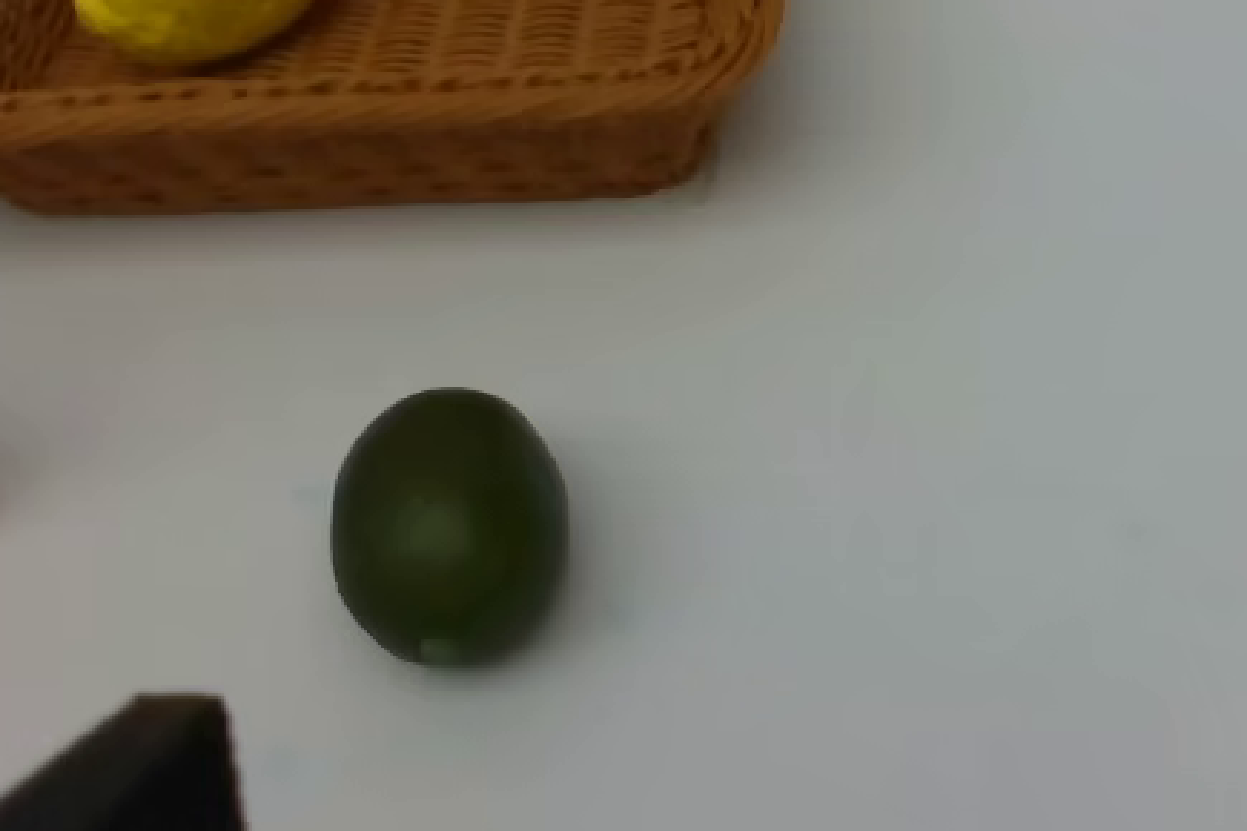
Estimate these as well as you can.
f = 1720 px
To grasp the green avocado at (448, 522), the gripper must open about 0.057 meters.
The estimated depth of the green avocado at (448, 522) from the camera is 0.409 meters.
